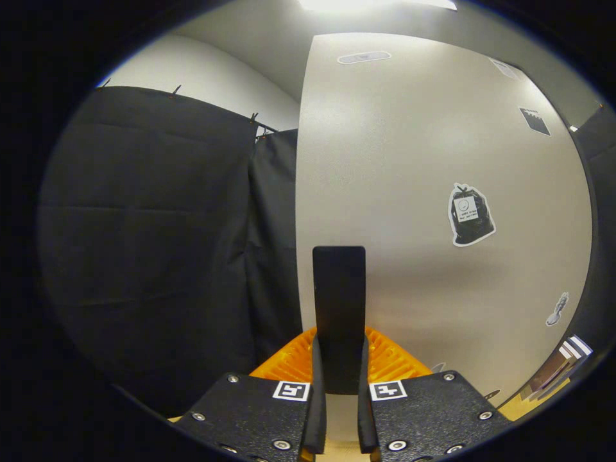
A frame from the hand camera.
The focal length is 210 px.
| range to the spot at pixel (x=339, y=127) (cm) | 21.3 |
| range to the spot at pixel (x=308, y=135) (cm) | 23.0 |
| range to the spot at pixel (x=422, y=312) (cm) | 17.2 |
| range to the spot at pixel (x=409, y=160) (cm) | 18.0 |
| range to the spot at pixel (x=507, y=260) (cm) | 13.2 |
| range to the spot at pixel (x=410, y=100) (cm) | 17.6 |
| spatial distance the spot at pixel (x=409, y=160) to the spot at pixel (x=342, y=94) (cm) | 14.4 |
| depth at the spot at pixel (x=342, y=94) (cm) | 21.3 |
